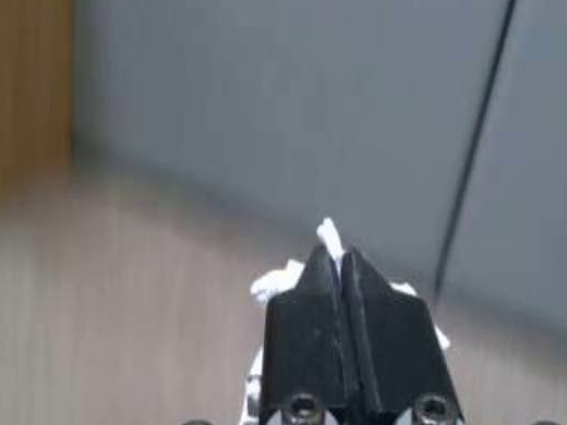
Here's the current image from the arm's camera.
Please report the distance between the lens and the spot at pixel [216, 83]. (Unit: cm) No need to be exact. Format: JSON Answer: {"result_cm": 76}
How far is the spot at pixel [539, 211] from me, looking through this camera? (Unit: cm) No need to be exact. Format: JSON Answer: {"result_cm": 67}
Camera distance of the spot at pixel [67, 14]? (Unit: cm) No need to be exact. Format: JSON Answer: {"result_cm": 74}
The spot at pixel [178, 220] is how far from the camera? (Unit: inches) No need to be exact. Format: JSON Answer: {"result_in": 30}
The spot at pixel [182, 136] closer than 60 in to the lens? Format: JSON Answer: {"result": true}
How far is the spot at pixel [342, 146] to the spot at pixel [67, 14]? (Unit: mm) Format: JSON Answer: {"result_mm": 398}
